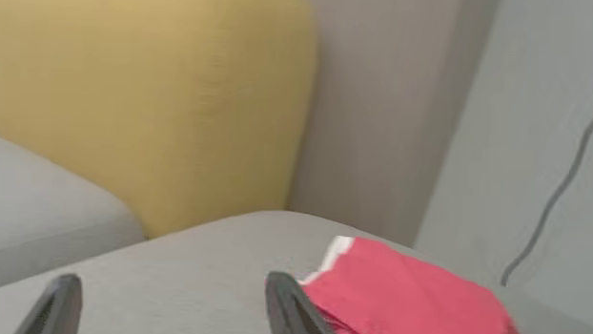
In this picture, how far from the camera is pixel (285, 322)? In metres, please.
Its depth is about 0.09 metres.
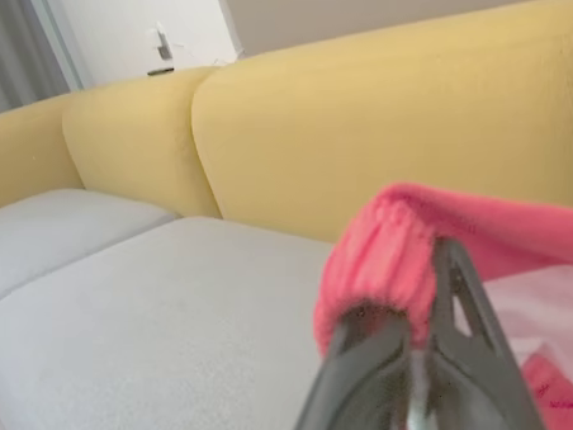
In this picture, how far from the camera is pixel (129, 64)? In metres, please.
Its depth is about 2.70 metres.
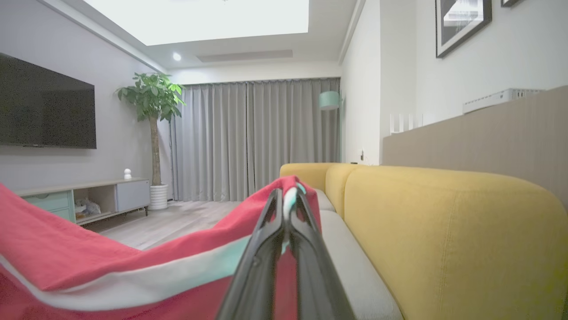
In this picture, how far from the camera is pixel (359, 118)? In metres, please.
Its depth is about 2.38 metres.
